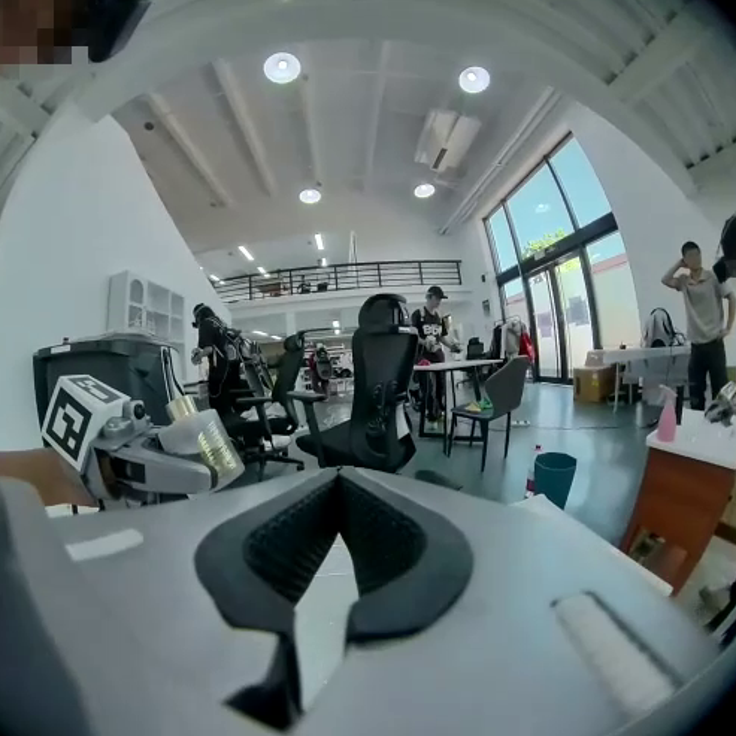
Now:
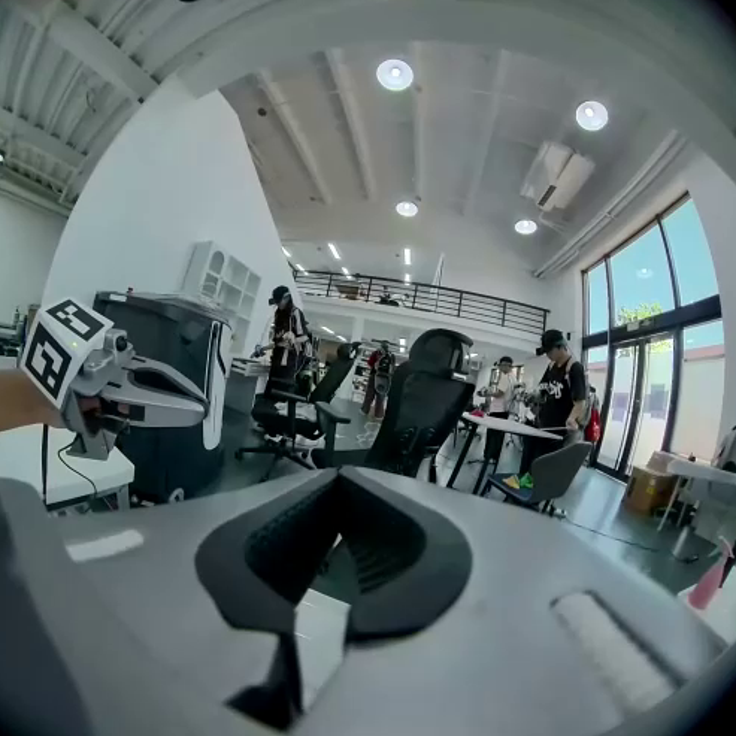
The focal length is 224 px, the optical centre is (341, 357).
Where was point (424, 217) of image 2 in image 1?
[327, 200]
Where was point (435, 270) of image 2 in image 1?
[348, 249]
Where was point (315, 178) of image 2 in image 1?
[212, 183]
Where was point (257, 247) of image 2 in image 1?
[171, 266]
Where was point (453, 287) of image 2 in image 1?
[369, 261]
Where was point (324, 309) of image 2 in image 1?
[253, 313]
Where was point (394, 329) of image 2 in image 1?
[325, 313]
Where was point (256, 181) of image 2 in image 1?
[155, 198]
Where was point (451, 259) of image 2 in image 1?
[361, 234]
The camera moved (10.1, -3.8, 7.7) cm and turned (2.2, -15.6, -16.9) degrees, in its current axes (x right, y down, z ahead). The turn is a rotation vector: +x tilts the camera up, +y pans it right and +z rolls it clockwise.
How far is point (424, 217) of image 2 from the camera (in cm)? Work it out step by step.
Same point in image 1: (327, 200)
Lens distortion: too large to triangulate
Depth ≈ 505.8 cm
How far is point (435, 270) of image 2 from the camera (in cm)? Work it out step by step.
Same point in image 1: (348, 249)
Lens distortion: too large to triangulate
Depth ≈ 536.8 cm
